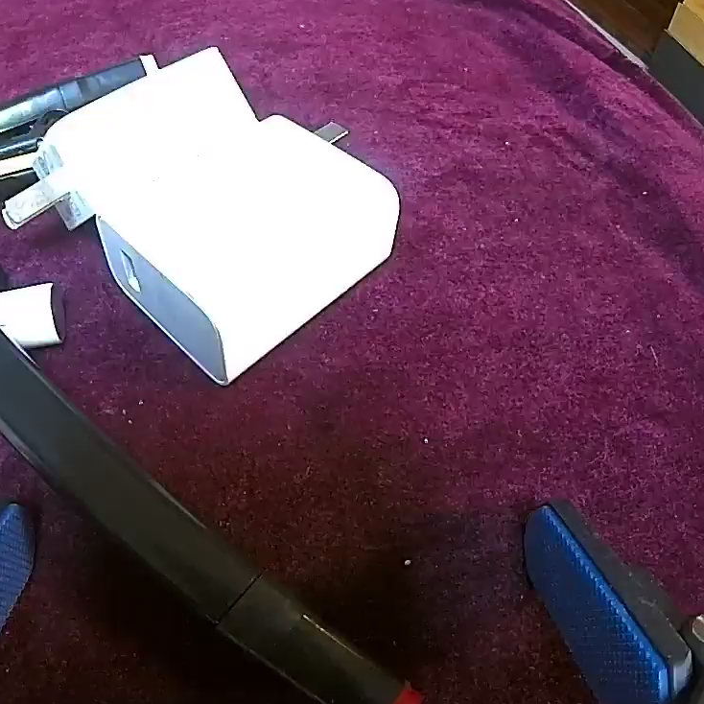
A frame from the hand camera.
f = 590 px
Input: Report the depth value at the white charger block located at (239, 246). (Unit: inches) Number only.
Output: 4.7
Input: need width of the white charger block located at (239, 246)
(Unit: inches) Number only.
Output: 2.4
